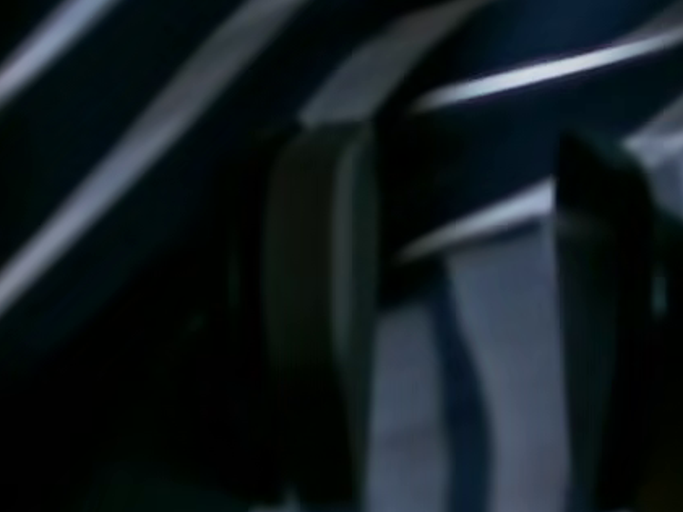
Q1. What's the camera depth reading for pixel x=297, y=0? A rough figure will do.
A1. approximately 220 mm

Q2. Distance of pixel x=39, y=94 from the lens? A rough figure will do.
A2. approximately 211 mm

Q3. What depth does the camera see pixel x=15, y=242 at? A rough figure will do.
A3. approximately 212 mm

Q4. What's the depth of pixel x=505, y=307 in this frame? A rough figure will do.
A4. approximately 228 mm

Q5. Straight-line distance, pixel x=505, y=307 to pixel x=15, y=242? A rough figure will do.
A5. approximately 118 mm

